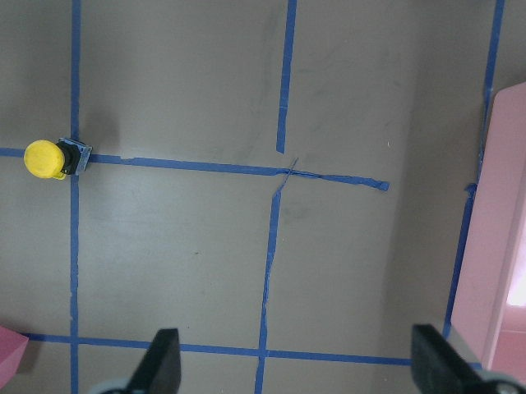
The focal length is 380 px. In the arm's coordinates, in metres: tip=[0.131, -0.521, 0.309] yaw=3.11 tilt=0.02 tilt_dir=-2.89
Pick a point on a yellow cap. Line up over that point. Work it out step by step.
Yellow cap: pixel (44, 159)
Spot straight below the gripper: (272, 220)
Gap right in the image ≈ -0.225 m
Gap up in the image ≈ 0.080 m
Image right, in the arm's axes = (cos(yaw), sin(yaw)) = (cos(3.11), sin(3.11)) = (-1.000, 0.032)
Image up, in the arm's axes = (-sin(yaw), cos(yaw)) = (-0.032, -1.000)
Move = gap right × image right + gap up × image up = -0.225 × (-1.000, 0.032) + 0.080 × (-0.032, -1.000) = (0.222, -0.087) m
New position = tip + move = (0.131, -0.521) + (0.222, -0.087) = (0.353, -0.608) m
Distance to move = √(0.222² + (-0.087)²) = 0.238 m
Already lined up (within 0.02 m)? 0.238 ≥ 0.02, so no
